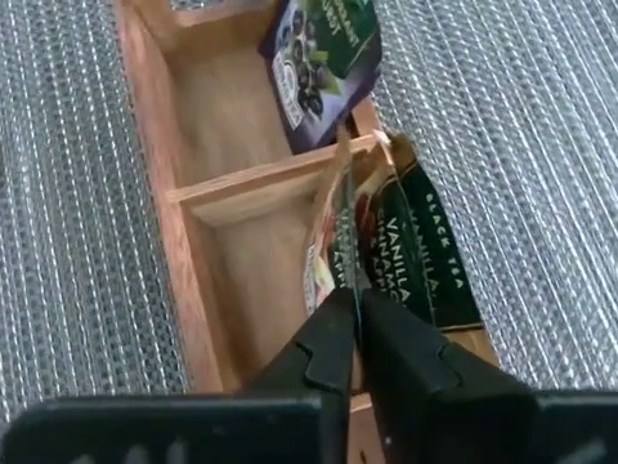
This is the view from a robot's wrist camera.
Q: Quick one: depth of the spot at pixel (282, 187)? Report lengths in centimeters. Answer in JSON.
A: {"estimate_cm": 14.4}
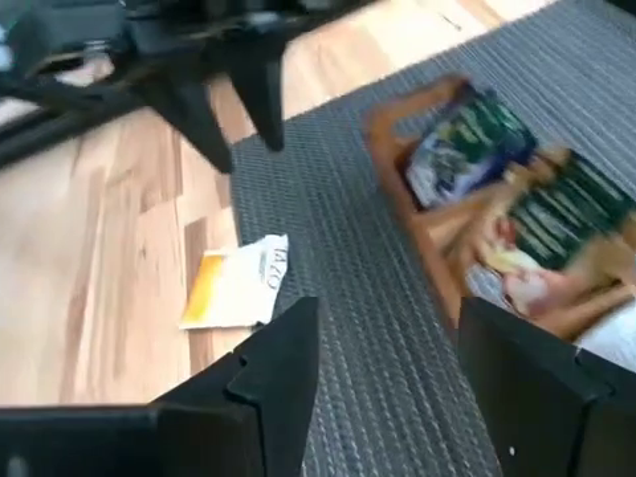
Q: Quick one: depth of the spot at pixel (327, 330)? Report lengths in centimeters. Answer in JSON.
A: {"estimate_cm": 26.2}
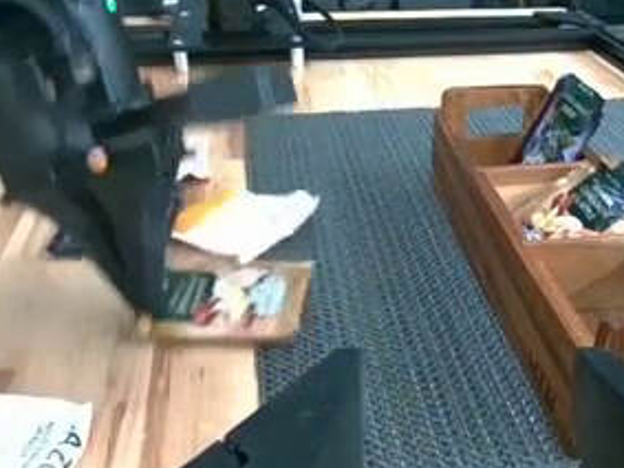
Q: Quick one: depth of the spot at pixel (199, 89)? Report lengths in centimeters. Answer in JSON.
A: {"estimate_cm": 29.0}
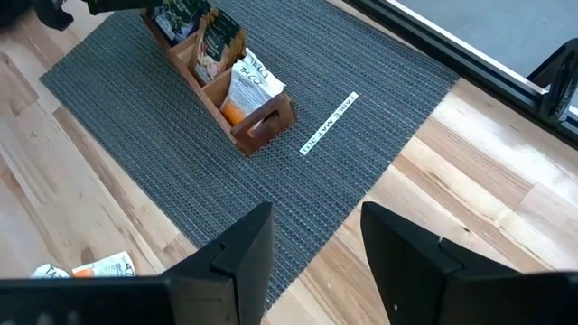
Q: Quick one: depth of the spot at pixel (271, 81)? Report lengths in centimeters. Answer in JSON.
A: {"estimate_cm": 32.3}
